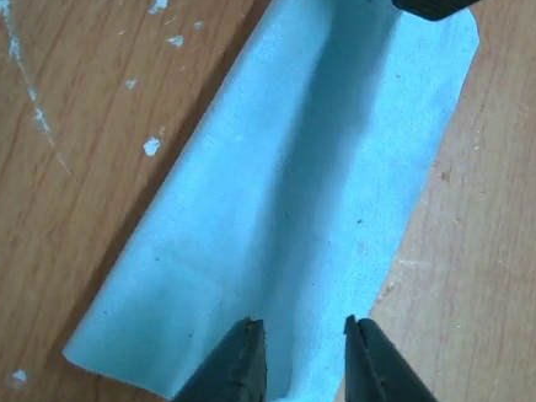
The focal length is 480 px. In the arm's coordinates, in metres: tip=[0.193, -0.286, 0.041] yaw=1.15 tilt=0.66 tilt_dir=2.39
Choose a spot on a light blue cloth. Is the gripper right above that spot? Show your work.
Light blue cloth: at (303, 173)
Where the gripper would land: (275, 329)
Gap right in the image ~ 0.008 m
Gap up in the image ~ 0.042 m
Image right, in the arm's axes = (cos(yaw), sin(yaw)) = (cos(1.15), sin(1.15)) = (0.408, 0.913)
Image up, in the arm's axes = (-sin(yaw), cos(yaw)) = (-0.913, 0.408)
Move = gap right * image right + gap up * image up = 0.008 * (0.408, 0.913) + 0.042 * (-0.913, 0.408) = (-0.035, 0.024) m
Goal = tip + move = (0.193, -0.286) + (-0.035, 0.024) = (0.158, -0.262) m
Distance to move = sqrt((-0.035)**2 + 0.024**2) = 0.042 m
Lined up (within 0.02 m)? 0.042 >= 0.02, so no
